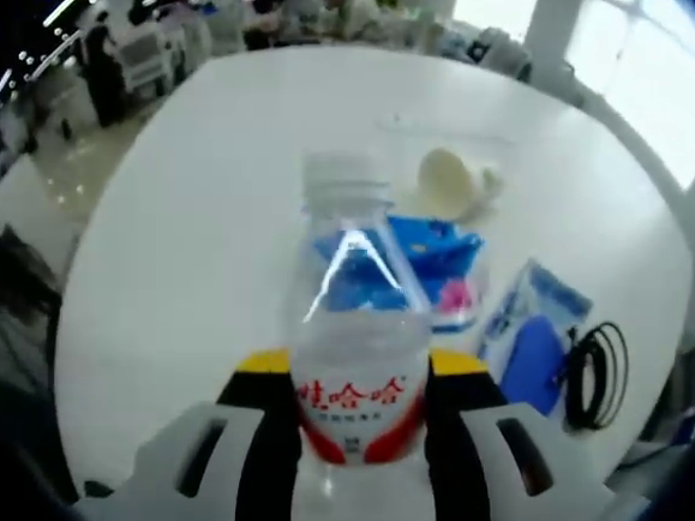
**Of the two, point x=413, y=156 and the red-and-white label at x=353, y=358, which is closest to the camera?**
red-and-white label at x=353, y=358

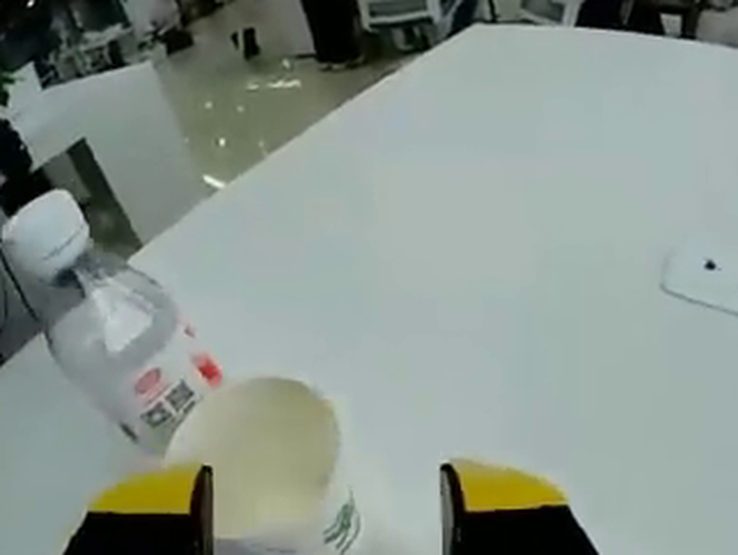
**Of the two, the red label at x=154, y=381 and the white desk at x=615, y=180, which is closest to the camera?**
red label

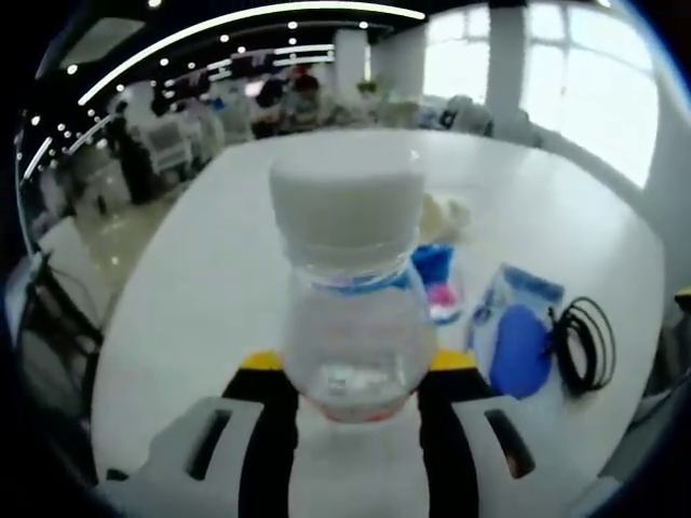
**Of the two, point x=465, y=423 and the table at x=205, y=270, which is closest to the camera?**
point x=465, y=423

